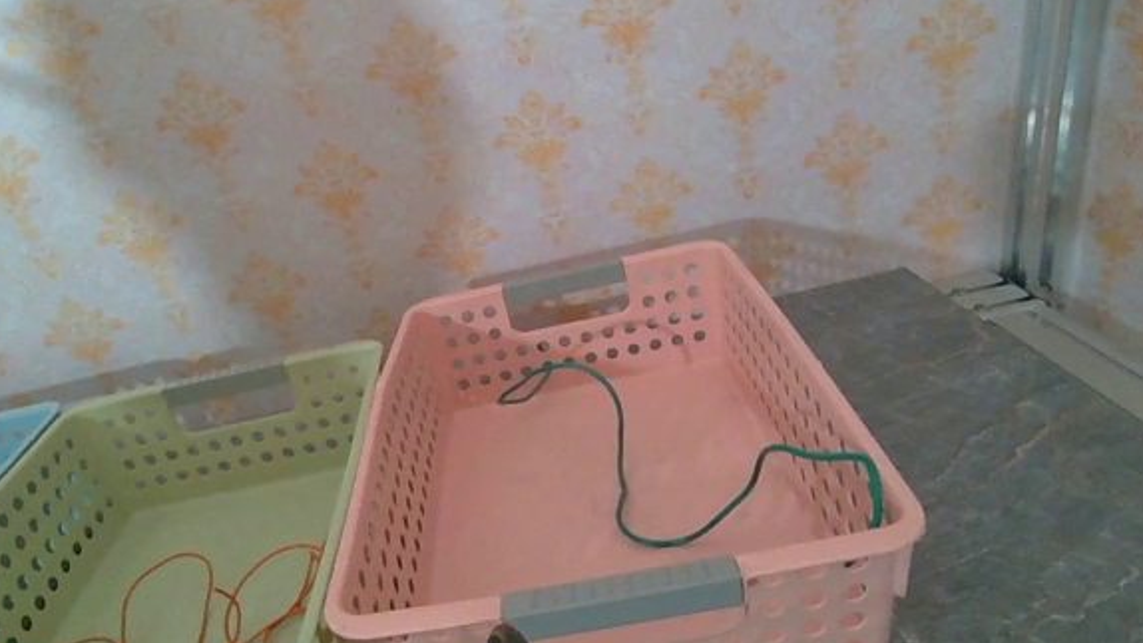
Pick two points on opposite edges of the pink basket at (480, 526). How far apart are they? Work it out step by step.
Physical size: about 22.9 cm
Edges: (362, 452), (905, 484)
Size in the image = sqrt((905 - 362)^2 + (484 - 452)^2) = 544 px
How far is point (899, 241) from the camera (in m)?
0.59
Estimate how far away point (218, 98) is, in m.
0.50
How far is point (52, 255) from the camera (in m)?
0.54
